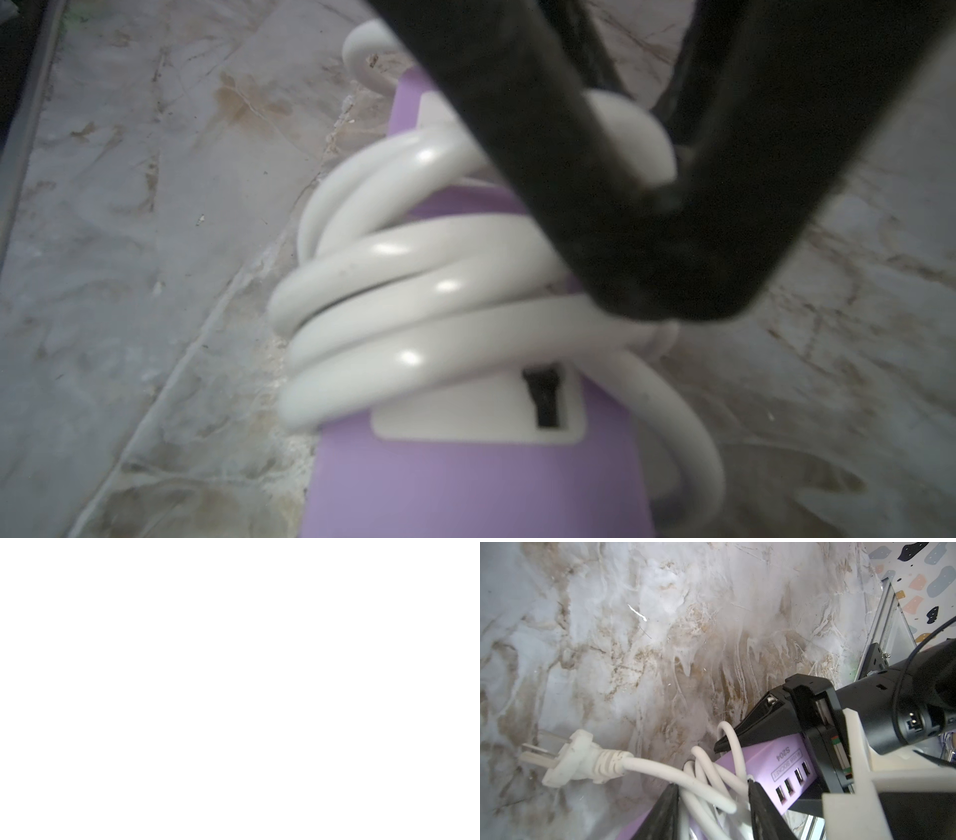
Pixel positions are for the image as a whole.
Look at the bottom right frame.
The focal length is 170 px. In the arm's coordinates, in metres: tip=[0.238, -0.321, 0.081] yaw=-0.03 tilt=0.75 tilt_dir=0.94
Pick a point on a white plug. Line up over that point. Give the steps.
White plug: at (575, 761)
Going straight down, the gripper lands at: (715, 792)
Error right in the image ≈ -0.073 m
Error up in the image ≈ 0.015 m
Image right, in the arm's axes = (cos(yaw), sin(yaw)) = (cos(-0.03), sin(-0.03)) = (1.000, -0.030)
Image up, in the arm's axes = (-sin(yaw), cos(yaw)) = (0.030, 1.000)
Move = error right × image right + error up × image up = -0.073 × (1.000, -0.030) + 0.015 × (0.030, 1.000) = (-0.073, 0.017) m
Goal = tip + move = (0.238, -0.321) + (-0.073, 0.017) = (0.165, -0.304) m
Distance to move = √((-0.073)² + 0.017²) = 0.075 m
Lined up to begin with (within 0.02 m)? 0.075 ≥ 0.02, so no
